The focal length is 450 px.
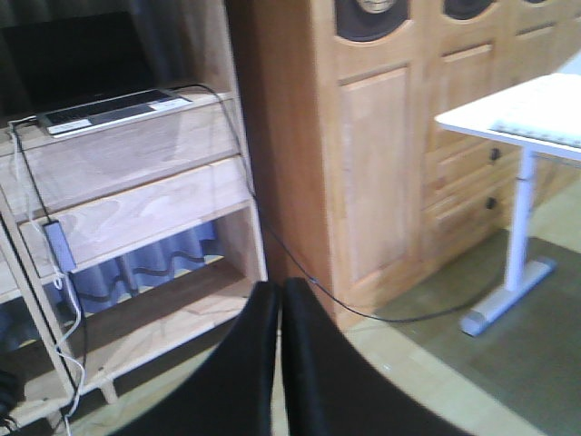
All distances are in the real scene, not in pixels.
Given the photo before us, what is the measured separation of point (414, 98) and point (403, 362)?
748 millimetres

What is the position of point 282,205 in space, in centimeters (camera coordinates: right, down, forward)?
(1.1, 2.3, 139.6)

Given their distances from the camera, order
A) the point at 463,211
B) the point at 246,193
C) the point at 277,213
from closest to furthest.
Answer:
the point at 246,193, the point at 277,213, the point at 463,211

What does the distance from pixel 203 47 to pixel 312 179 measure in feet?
1.454

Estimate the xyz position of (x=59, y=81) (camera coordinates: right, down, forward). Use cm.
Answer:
(-52.8, -28.1, 109.3)

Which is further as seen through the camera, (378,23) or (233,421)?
(378,23)

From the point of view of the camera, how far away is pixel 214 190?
1.196 metres

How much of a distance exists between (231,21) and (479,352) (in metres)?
1.153

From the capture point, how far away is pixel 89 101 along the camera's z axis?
111.4 centimetres

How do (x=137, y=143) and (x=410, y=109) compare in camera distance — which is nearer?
(x=137, y=143)

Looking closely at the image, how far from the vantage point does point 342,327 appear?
4.616 feet

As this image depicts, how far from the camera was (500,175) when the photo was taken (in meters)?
1.725

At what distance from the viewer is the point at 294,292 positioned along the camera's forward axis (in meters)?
0.107

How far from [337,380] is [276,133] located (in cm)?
122.0

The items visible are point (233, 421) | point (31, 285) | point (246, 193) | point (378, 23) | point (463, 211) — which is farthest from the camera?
point (463, 211)

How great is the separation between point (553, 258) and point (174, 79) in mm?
1443

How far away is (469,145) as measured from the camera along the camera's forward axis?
60.20 inches

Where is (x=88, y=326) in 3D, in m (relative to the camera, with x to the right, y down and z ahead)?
(-0.587, 0.395, 1.401)

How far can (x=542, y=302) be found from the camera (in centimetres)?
143.7

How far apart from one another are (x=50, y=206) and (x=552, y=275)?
1.551 metres

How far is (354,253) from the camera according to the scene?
133.3 centimetres

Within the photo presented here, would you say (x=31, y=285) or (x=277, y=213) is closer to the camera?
(x=31, y=285)

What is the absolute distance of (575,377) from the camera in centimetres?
117.1
